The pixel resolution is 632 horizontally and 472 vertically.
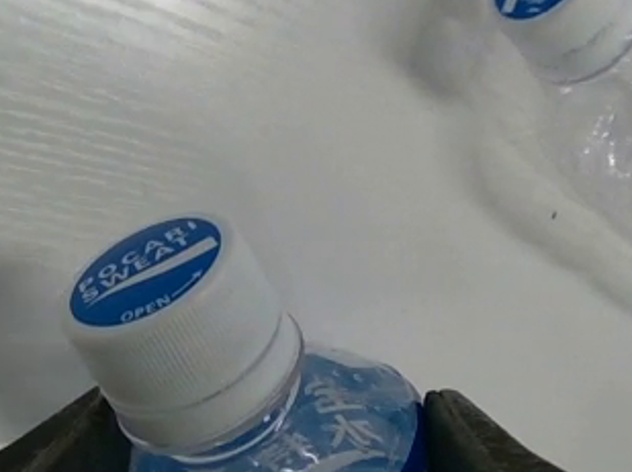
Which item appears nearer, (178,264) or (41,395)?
(178,264)

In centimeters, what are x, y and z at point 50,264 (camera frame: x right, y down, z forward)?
(-5.2, 0.6, 15.7)

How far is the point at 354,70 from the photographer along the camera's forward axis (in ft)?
0.65

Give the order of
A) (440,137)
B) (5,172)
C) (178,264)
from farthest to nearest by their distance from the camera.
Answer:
(440,137) → (5,172) → (178,264)

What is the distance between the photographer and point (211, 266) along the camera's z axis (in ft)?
0.38

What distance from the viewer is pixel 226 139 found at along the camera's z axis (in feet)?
0.58

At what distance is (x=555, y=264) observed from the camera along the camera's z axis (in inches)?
10.48

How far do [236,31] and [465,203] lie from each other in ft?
0.29

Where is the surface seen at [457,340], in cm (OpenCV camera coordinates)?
(4.3, 3.2, 24.1)

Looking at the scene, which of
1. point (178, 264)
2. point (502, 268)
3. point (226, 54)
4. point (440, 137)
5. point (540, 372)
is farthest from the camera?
point (540, 372)

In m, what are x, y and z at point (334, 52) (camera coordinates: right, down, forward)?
(0.004, -0.043, 0.193)

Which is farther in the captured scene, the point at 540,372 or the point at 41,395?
the point at 540,372

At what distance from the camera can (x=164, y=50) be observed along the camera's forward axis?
0.17 m

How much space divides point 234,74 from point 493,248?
10.6 centimetres

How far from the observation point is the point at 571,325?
0.917 ft

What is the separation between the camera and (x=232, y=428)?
0.12 m

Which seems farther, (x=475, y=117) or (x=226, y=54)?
(x=475, y=117)

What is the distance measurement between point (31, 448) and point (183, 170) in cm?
7.8

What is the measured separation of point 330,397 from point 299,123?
3.14 inches

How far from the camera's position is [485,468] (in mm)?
100

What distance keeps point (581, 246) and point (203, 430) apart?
191 millimetres

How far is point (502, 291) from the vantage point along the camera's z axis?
251mm
